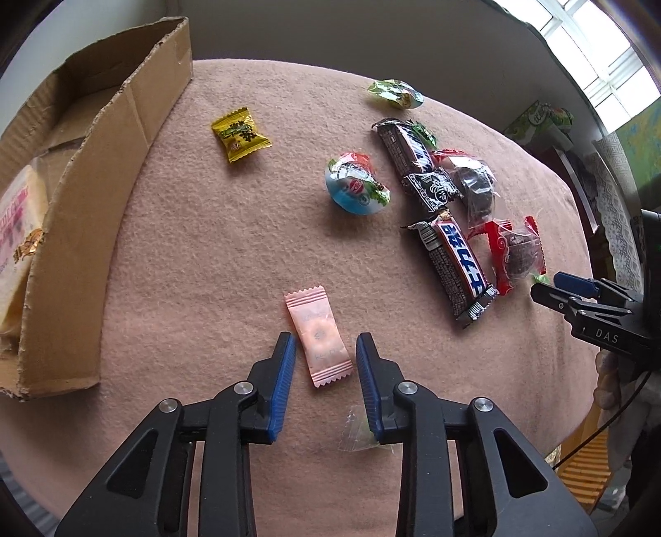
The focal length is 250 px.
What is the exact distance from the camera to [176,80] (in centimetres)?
12.1

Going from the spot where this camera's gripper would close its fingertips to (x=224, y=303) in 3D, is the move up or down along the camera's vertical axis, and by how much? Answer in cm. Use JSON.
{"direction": "up", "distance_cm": 2.0}

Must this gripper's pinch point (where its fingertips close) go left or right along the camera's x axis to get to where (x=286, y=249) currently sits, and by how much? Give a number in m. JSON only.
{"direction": "left", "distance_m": 0.021}

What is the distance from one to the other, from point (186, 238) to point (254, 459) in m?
0.12

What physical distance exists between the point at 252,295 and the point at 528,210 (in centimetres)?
29.0

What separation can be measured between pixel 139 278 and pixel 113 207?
0.138 feet

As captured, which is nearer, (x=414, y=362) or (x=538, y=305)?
(x=414, y=362)

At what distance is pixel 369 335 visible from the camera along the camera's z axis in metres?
0.12

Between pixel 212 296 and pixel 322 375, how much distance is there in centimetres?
6.8

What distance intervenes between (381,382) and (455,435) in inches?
1.33

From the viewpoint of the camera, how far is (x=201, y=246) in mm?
124

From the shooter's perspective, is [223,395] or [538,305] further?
[538,305]

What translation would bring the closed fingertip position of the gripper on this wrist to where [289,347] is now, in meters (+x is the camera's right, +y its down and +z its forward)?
(-0.015, -0.003, -0.024)

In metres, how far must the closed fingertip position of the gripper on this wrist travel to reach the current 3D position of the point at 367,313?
0.03

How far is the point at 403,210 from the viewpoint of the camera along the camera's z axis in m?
0.16

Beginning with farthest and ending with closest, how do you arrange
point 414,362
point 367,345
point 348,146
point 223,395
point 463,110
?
point 463,110, point 348,146, point 414,362, point 367,345, point 223,395

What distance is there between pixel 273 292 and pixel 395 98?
7.41 inches

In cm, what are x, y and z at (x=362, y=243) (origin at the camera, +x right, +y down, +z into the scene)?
(2.1, -1.8, 14.7)

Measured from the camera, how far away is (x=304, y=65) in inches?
7.19

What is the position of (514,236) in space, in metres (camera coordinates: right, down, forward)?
(0.143, -0.030, 0.152)

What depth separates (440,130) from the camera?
199 millimetres

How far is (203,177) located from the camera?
0.13 m

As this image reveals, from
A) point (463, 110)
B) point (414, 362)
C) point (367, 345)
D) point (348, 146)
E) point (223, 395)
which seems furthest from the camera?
point (463, 110)

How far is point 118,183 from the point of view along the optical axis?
97 millimetres

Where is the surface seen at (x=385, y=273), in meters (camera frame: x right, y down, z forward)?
(0.035, -0.001, 0.146)

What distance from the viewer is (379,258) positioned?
0.15 m

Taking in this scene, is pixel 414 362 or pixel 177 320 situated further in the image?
pixel 414 362
